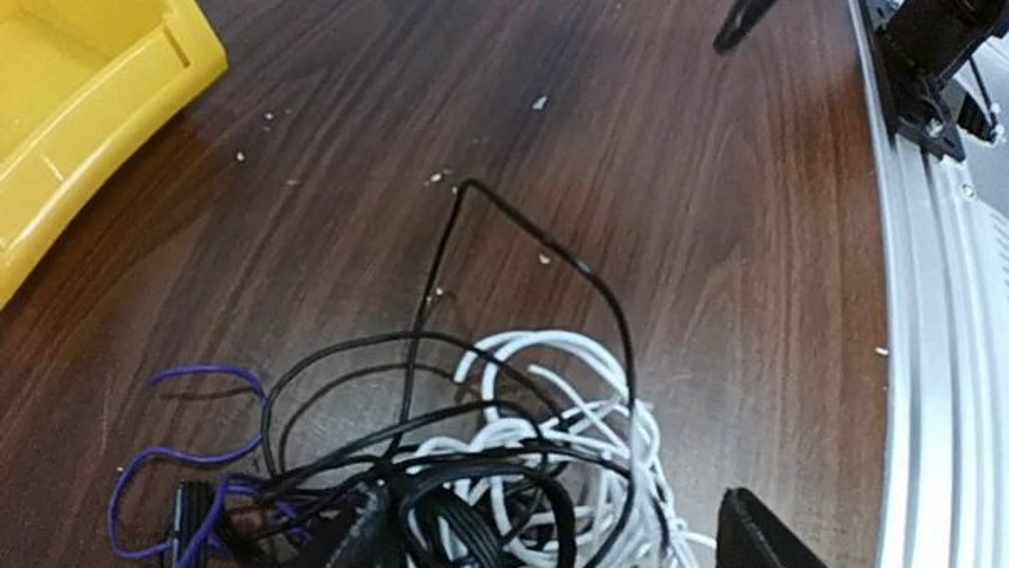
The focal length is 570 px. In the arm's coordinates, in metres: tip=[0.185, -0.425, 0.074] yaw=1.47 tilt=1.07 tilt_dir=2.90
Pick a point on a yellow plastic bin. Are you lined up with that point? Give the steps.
Yellow plastic bin: at (109, 46)
Going straight down, the gripper lands at: (511, 539)
Offset right in the image ≈ -0.184 m
Offset up in the image ≈ 0.154 m
Image right, in the arm's axes = (cos(yaw), sin(yaw)) = (cos(1.47), sin(1.47)) = (0.101, 0.995)
Image up, in the arm's axes = (-sin(yaw), cos(yaw)) = (-0.995, 0.101)
Move = offset right · image right + offset up · image up = -0.184 · (0.101, 0.995) + 0.154 · (-0.995, 0.101) = (-0.172, -0.168) m
Goal = tip + move = (0.185, -0.425) + (-0.172, -0.168) = (0.013, -0.593) m
Distance to move = √((-0.172)² + (-0.168)²) = 0.240 m
Lined up (within 0.02 m)? 0.240 ≥ 0.02, so no
